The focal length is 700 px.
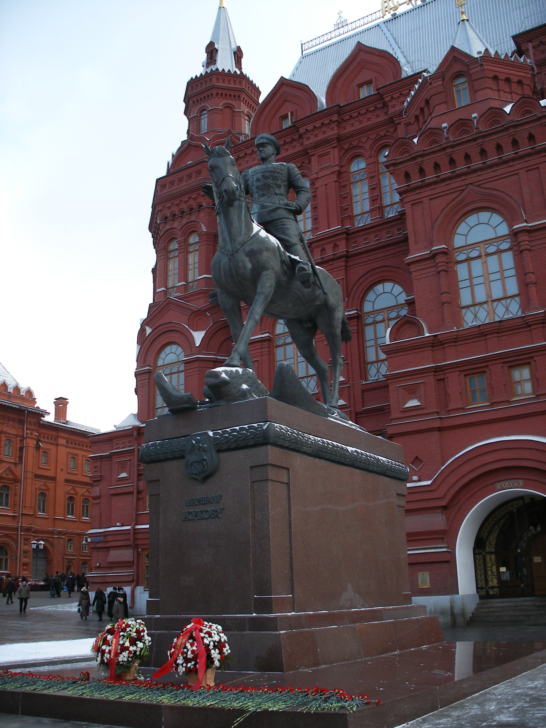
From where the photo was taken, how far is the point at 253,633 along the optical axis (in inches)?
199

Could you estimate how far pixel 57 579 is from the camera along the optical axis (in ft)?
117

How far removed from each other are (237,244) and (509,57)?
785 inches

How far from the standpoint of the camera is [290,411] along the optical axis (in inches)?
238

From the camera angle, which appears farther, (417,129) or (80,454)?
(80,454)

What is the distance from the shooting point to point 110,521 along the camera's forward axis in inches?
1080

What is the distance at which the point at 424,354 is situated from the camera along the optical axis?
19.1 metres

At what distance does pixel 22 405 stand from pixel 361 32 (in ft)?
103

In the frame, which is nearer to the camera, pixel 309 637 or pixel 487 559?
pixel 309 637

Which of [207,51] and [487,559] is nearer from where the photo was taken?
[487,559]

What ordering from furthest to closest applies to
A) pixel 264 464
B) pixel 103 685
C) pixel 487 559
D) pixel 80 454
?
1. pixel 80 454
2. pixel 487 559
3. pixel 264 464
4. pixel 103 685

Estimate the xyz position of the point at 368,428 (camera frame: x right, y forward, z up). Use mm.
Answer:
(3017, 21922, -2040)

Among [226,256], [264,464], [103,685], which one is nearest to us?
[103,685]

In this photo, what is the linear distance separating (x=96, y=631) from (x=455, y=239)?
561 inches

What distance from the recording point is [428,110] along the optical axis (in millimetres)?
22672

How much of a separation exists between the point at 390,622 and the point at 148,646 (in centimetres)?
251

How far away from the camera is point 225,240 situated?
22.8 ft

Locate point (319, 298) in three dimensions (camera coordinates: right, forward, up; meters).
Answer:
(0.52, 7.84, 0.74)

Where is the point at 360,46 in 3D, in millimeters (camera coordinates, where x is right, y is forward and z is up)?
(3444, 27469, 12545)

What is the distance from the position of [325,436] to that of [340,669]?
2111 mm

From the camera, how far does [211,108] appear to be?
30750 millimetres

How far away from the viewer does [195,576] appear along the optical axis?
18.5 feet

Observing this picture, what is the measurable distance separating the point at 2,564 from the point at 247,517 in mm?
41775
